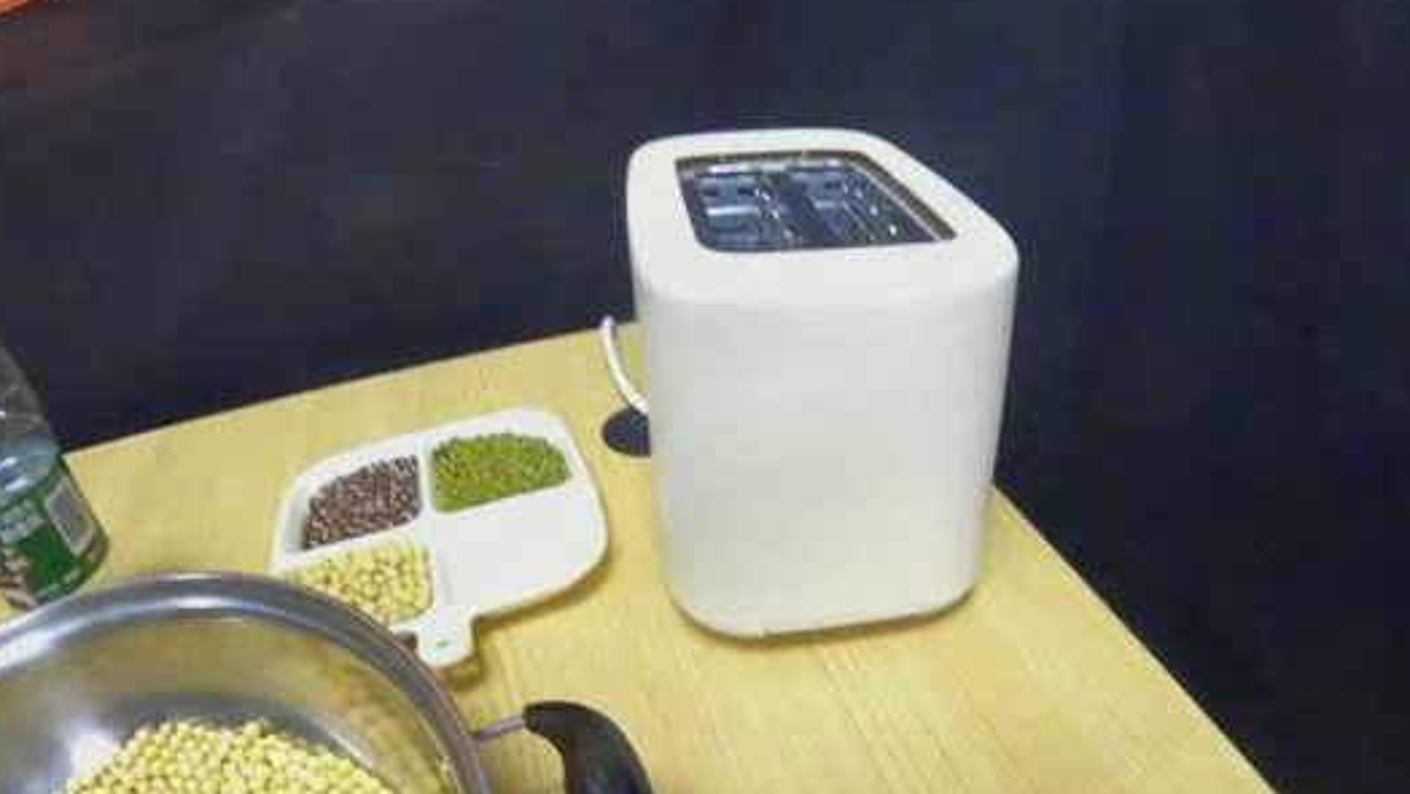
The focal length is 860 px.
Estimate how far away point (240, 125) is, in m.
0.467
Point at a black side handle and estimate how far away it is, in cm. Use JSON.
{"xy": [598, 773], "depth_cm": 18.2}
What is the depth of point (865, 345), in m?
0.236
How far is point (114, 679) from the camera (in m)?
0.251
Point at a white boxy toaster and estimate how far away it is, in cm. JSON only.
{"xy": [813, 257], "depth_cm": 23.8}
